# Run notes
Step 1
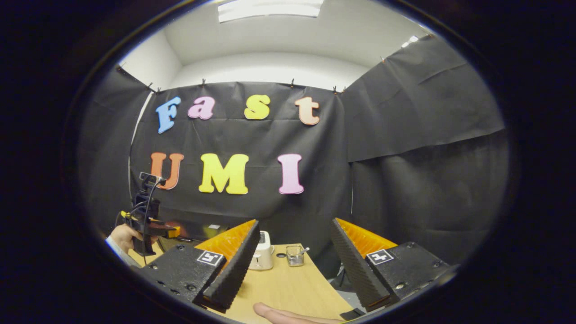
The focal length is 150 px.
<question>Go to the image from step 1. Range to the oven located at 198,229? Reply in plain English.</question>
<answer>Its depth is about 53.3 cm.</answer>
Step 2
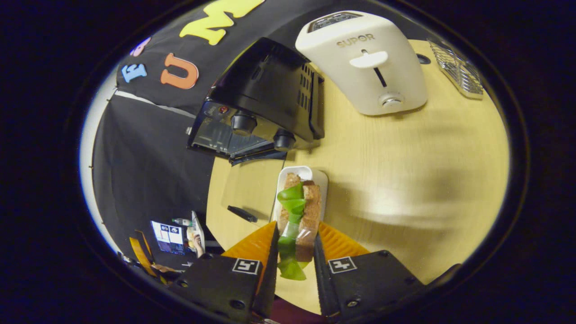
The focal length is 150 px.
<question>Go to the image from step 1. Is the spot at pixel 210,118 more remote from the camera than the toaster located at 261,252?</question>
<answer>Yes</answer>
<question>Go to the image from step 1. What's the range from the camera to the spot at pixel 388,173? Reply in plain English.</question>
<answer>The camera is 64.1 cm from the spot at pixel 388,173.</answer>
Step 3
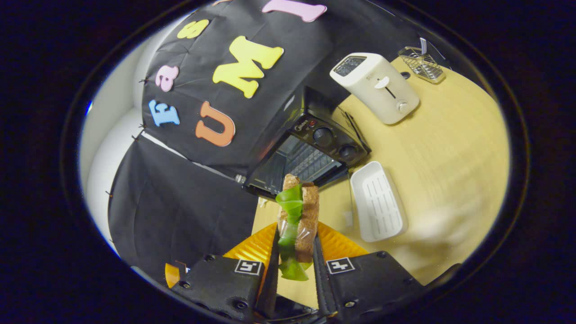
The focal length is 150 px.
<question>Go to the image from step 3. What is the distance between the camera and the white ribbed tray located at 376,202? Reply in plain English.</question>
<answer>The white ribbed tray located at 376,202 sits about 22.5 cm away.</answer>
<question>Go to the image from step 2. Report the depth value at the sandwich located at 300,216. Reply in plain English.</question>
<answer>It's roughly 11.1 cm from the lens.</answer>
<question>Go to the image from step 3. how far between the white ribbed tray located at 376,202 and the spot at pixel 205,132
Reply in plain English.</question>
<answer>I get 96.4 cm.</answer>
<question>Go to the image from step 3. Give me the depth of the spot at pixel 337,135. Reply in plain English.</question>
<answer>Close to 25.1 cm.</answer>
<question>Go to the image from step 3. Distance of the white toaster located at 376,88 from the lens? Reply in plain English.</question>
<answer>Close to 20.8 cm.</answer>
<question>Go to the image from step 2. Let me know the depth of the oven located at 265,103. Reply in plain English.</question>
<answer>Estimated at 16.5 cm.</answer>
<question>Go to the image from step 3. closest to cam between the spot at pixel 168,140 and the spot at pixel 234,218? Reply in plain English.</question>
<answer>It looks like the spot at pixel 168,140 is nearer.</answer>
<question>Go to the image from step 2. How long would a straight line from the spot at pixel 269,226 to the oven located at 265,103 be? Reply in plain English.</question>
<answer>Straight line: 16.0 cm.</answer>
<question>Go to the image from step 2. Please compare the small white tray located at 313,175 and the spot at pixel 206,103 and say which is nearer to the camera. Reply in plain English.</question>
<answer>Closer: the spot at pixel 206,103</answer>
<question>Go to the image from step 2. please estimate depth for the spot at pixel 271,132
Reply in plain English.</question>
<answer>Its depth is about 20.1 cm.</answer>
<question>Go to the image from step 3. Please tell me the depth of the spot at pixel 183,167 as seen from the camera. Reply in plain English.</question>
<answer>I'd say 89.4 cm.</answer>
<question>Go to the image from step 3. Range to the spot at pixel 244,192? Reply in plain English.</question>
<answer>Depth: 103.7 cm.</answer>
